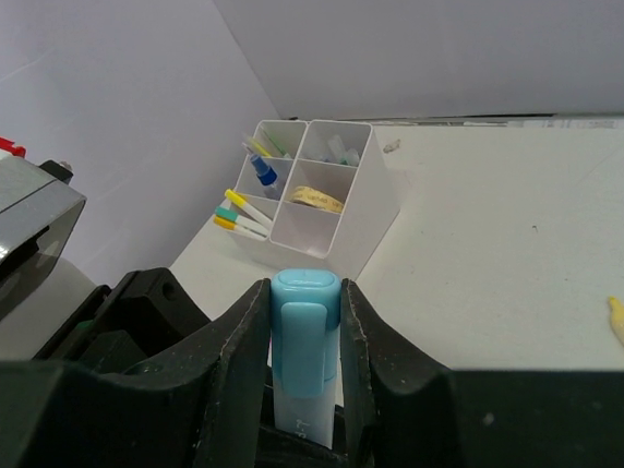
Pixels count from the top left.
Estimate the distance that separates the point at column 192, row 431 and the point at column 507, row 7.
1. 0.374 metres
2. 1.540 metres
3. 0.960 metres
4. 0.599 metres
4. 0.599 metres
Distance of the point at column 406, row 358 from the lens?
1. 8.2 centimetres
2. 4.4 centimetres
1. 8.2 centimetres
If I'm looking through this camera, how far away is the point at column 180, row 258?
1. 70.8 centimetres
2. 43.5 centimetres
1. 70.8 centimetres
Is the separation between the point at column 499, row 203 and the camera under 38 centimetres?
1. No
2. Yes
1. No
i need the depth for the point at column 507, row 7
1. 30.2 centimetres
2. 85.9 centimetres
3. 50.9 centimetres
3. 50.9 centimetres
